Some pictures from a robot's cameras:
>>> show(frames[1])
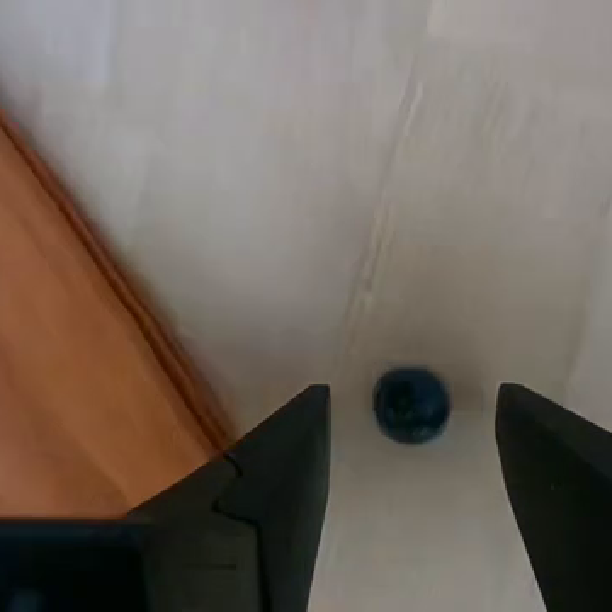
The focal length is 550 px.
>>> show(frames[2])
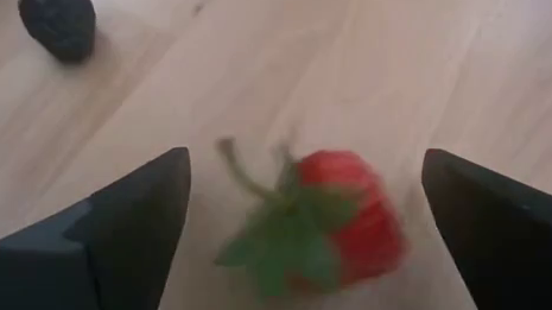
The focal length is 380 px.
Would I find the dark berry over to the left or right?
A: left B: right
A
